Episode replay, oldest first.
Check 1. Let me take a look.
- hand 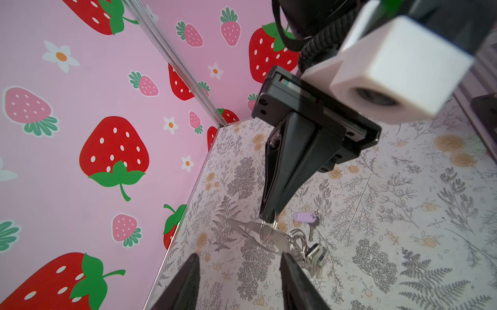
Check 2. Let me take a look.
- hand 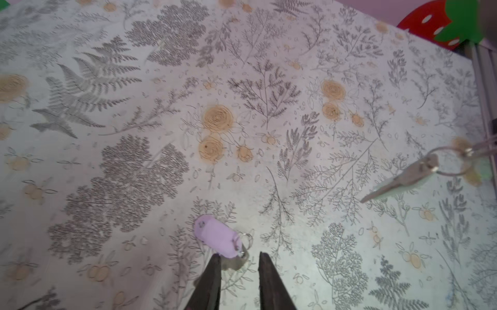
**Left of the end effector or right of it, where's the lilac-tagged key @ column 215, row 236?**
Left.

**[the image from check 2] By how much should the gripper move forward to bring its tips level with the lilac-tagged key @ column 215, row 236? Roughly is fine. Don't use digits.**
Fifty-six millimetres.

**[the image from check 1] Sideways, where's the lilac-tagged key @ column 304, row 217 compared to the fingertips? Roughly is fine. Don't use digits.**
Right: one hundred forty-eight millimetres.

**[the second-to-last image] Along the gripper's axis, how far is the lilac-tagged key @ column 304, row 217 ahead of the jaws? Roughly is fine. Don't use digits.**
Two hundred thirty-six millimetres.

